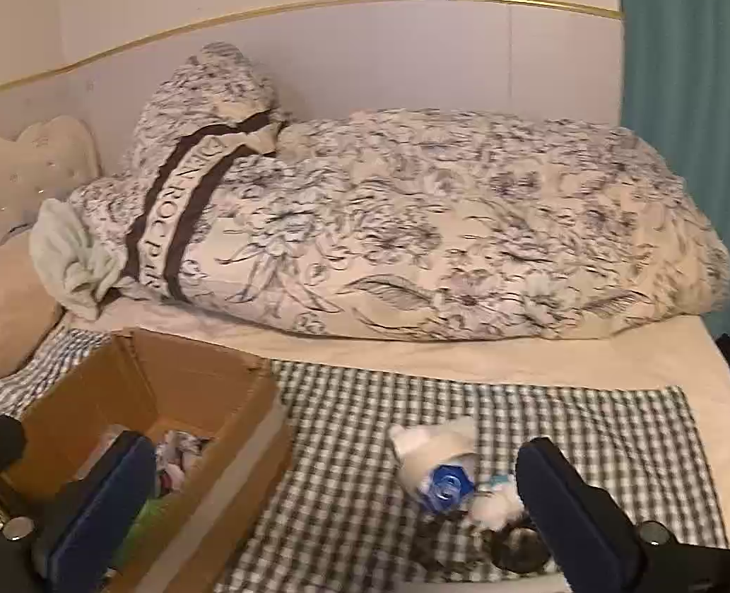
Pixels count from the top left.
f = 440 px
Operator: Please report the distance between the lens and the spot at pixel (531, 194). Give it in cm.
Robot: 73.0 cm
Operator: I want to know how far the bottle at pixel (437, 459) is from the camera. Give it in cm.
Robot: 38.7 cm
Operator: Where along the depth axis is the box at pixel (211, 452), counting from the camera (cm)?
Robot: 31.2 cm
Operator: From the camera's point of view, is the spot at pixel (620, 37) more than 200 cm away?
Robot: no
